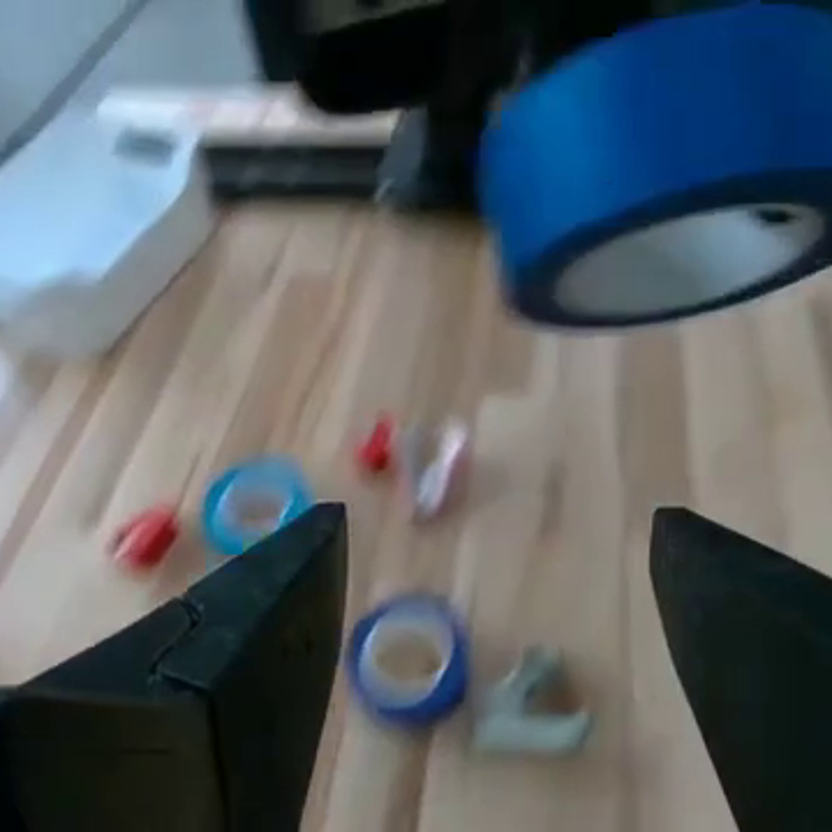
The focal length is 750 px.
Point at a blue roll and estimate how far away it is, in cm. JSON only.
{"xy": [687, 153], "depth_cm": 9.2}
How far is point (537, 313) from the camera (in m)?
0.127
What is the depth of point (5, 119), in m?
2.819
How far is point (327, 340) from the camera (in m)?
0.562
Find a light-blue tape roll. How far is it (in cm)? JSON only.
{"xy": [255, 502], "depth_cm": 44.9}
